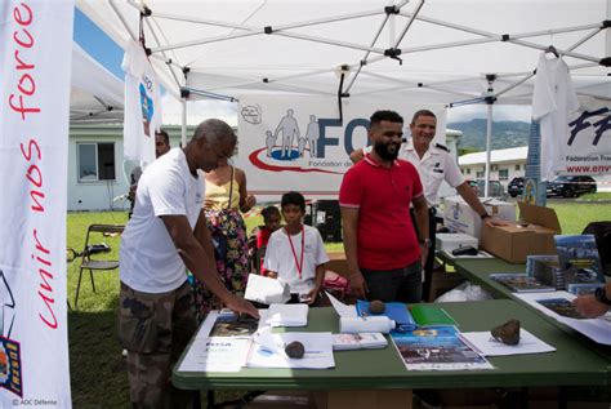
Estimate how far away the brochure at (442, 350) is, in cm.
147.4
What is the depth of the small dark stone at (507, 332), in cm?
152.7
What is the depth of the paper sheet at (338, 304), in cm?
181.6
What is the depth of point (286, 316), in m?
1.822
